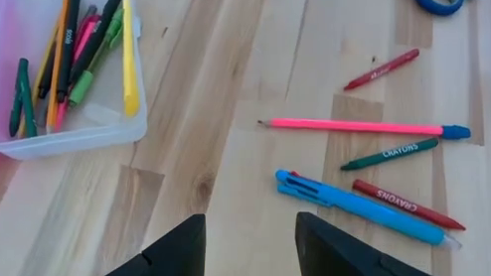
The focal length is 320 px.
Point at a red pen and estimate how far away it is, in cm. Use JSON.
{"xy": [408, 57], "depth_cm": 31.1}
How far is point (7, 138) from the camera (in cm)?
27.8
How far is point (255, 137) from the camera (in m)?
0.29
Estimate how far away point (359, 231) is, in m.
0.25
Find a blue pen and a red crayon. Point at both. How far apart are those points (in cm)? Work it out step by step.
Blue pen: at (297, 186), depth ≈ 26.0 cm
Red crayon: at (362, 186), depth ≈ 26.3 cm
Difference across the image ≈ 5.4 cm
Depth difference = 26.3 − 26.0 = 0.3 cm
Total distance = √(difference across the image² + depth difference²) = √(5.4² + 0.3²) = 5.4 cm
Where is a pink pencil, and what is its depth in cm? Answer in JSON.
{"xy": [450, 131], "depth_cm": 27.6}
